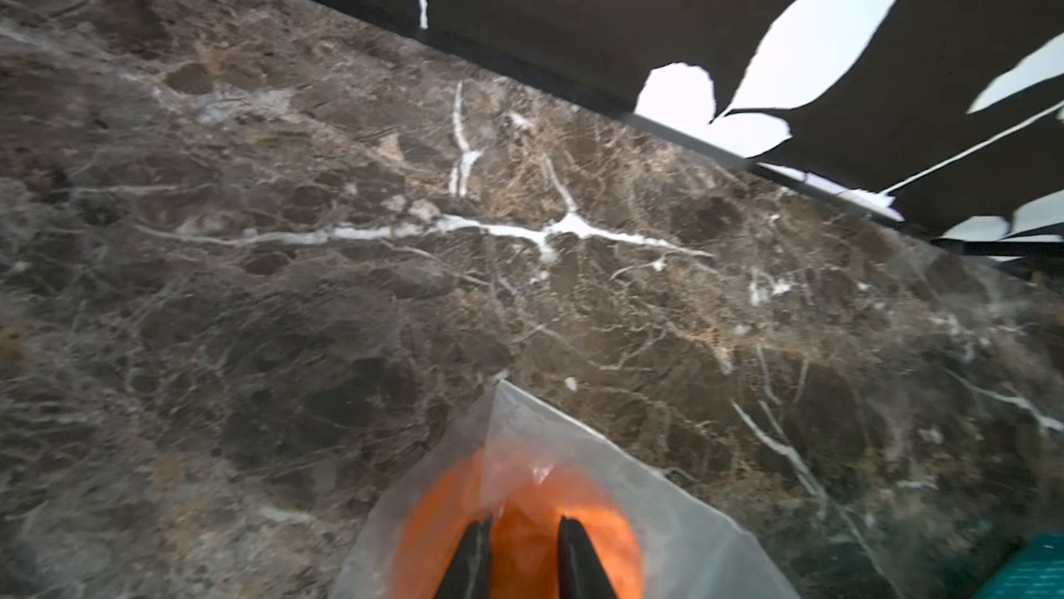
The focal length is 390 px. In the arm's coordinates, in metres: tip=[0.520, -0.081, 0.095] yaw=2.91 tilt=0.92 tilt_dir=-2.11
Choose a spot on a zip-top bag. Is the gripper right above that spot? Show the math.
Zip-top bag: at (726, 581)
Going straight down, the gripper lands at: (452, 518)
Gap right in the picture ~ 0.138 m
Gap up in the picture ~ -0.030 m
Picture right, in the arm's axes = (cos(yaw), sin(yaw)) = (cos(2.91), sin(2.91)) = (-0.973, 0.230)
Picture up, in the arm's axes = (-sin(yaw), cos(yaw)) = (-0.230, -0.973)
Move = gap right * picture right + gap up * picture up = 0.138 * (-0.973, 0.230) + (-0.030) * (-0.230, -0.973) = (-0.127, 0.061) m
Goal = tip + move = (0.520, -0.081) + (-0.127, 0.061) = (0.393, -0.020) m
Length of the move = sqrt((-0.127)**2 + 0.061**2) = 0.141 m
Lined up (within 0.02 m)? 0.141 >= 0.02, so no
